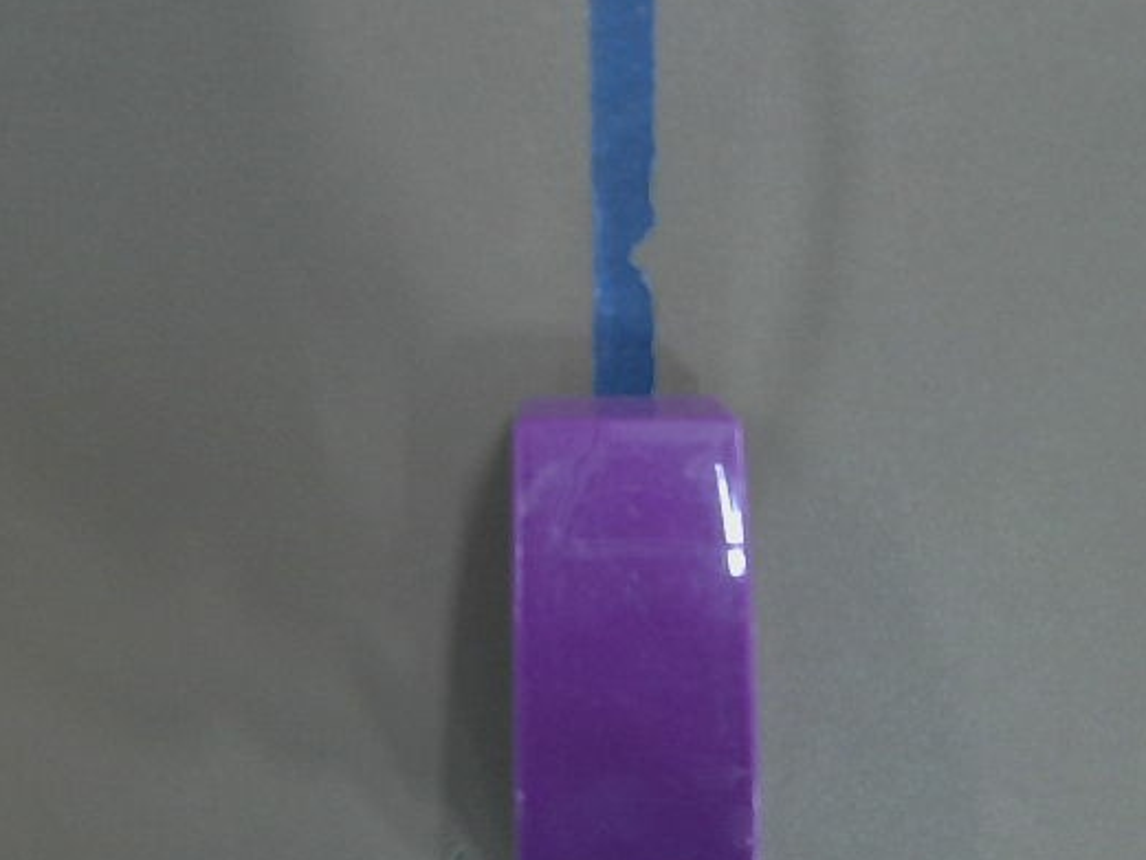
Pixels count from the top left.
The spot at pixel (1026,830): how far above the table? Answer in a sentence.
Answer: The spot at pixel (1026,830) is 0 cm above the table.
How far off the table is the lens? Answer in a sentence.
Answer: The lens's height over the table is 16 cm.
